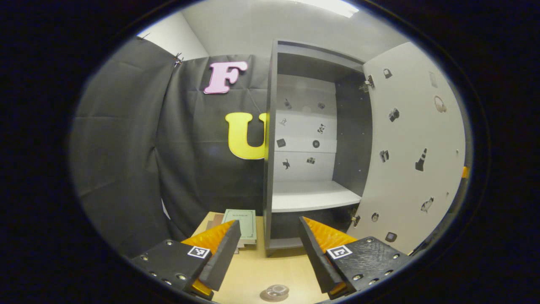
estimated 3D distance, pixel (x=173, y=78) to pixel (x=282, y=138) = 103.2 centimeters
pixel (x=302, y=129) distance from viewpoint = 66.4 centimeters
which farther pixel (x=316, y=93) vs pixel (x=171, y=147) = pixel (x=171, y=147)
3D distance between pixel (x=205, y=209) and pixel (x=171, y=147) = 55.7 centimeters
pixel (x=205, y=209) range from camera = 83.6 centimeters
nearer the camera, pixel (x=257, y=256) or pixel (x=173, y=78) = pixel (x=257, y=256)
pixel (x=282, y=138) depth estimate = 66.1 centimeters
